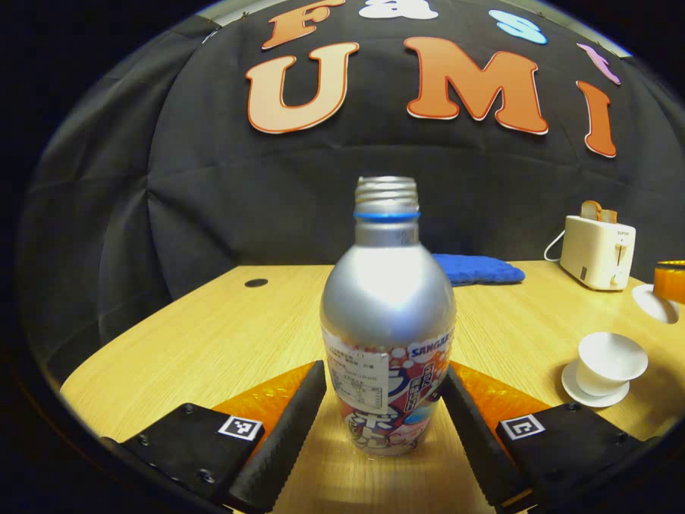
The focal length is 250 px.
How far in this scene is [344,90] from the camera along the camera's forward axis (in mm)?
437

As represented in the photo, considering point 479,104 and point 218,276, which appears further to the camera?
point 218,276

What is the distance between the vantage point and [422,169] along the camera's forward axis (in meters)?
0.483

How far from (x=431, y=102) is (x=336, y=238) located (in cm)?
43.0

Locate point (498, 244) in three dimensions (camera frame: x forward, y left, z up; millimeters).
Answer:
(522, -393, 41)

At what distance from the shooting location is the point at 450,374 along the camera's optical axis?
116mm

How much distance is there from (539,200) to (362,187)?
2.058 feet

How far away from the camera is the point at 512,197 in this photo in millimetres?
467

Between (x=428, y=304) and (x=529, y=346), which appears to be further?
(x=529, y=346)

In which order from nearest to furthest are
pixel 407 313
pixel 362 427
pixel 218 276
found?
pixel 407 313, pixel 362 427, pixel 218 276

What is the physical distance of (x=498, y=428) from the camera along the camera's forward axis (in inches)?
2.29

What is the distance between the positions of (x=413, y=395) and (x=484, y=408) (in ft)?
0.117

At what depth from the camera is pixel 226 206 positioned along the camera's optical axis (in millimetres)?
575

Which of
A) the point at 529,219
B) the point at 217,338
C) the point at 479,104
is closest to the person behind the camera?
the point at 217,338

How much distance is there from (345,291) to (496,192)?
54.9cm

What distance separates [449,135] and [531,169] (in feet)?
0.778

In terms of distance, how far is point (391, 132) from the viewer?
0.461 metres

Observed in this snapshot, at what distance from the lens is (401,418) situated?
0.098 m

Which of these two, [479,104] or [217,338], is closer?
[217,338]

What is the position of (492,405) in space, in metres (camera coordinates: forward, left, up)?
(0.077, -0.067, -0.080)

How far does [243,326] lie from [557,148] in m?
0.857

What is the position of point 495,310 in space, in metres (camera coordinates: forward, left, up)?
(0.305, -0.229, -0.091)

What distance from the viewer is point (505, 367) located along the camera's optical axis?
187 mm
